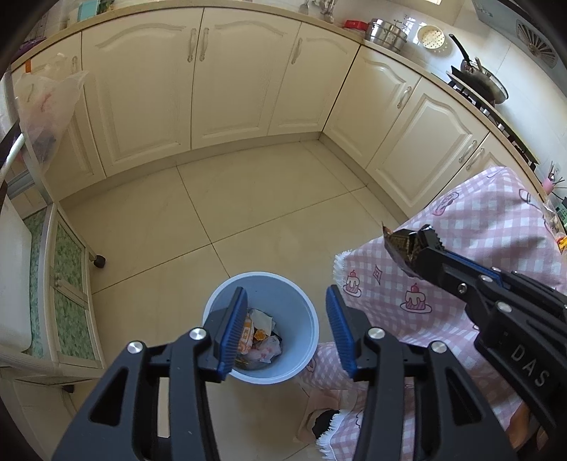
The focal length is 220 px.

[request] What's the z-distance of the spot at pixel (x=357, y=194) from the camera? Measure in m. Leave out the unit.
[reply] 1.169
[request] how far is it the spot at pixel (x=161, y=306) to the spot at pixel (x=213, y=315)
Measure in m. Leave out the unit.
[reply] 0.655
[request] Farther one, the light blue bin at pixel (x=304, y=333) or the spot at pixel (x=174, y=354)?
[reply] light blue bin at pixel (x=304, y=333)
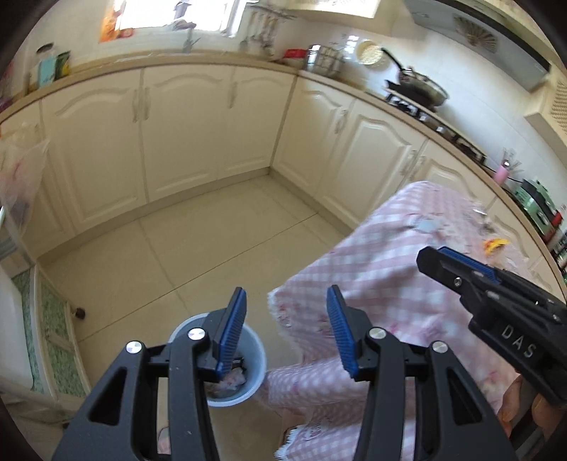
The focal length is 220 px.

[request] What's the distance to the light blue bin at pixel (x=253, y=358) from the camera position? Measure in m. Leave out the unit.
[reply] 0.530
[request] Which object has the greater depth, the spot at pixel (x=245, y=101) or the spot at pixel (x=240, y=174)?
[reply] spot at pixel (x=240, y=174)
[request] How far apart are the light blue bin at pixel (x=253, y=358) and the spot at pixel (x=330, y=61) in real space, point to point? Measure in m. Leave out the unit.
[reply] 1.715
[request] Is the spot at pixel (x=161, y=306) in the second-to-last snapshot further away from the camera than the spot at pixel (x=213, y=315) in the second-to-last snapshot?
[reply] yes
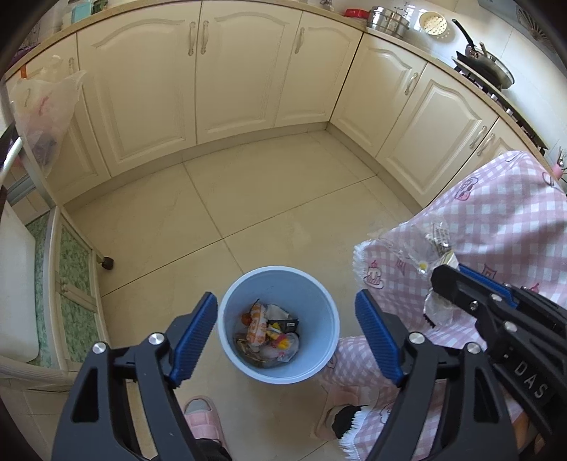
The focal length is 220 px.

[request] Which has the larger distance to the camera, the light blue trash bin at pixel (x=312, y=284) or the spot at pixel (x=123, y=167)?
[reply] spot at pixel (x=123, y=167)
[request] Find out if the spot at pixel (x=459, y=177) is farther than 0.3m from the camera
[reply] yes
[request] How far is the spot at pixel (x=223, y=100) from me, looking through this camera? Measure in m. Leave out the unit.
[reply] 0.776
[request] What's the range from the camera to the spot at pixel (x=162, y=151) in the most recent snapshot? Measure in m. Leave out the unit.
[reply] 0.795
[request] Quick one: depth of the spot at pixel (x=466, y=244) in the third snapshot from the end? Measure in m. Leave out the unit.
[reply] 0.196
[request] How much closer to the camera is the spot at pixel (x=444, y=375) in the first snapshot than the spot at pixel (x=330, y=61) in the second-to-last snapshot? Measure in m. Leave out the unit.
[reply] 1.087
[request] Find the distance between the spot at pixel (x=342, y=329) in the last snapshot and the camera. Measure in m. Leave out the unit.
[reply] 0.676
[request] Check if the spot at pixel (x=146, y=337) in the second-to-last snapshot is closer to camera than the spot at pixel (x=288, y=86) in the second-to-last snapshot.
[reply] yes
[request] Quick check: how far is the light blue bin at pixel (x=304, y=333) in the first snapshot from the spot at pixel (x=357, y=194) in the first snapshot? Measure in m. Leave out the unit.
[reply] 0.905
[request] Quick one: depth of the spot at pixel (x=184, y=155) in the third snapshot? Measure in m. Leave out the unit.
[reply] 0.899
